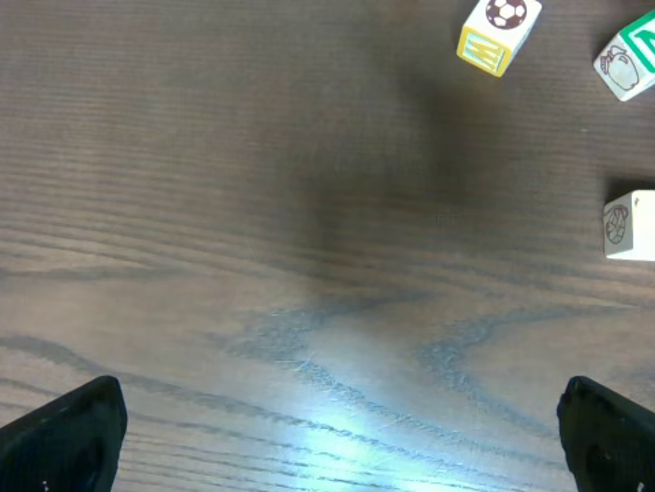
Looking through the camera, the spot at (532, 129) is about 25 centimeters away.
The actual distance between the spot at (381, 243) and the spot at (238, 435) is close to 13 centimeters.
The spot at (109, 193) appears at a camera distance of 28 centimeters.
